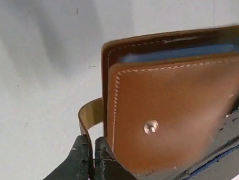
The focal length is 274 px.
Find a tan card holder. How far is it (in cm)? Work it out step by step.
Location: (171, 115)
Endpoints: (103, 109), (237, 95)
Span in the image = √((237 − 103)² + (109 − 95)²) = 135 px
Actual span ≈ 7.2 cm
Depth = focal length × actual span / span in the image = 274 × 7.2 / 135 = 14.6 cm
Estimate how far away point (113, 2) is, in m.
0.21
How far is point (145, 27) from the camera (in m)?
0.23
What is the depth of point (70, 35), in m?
0.21
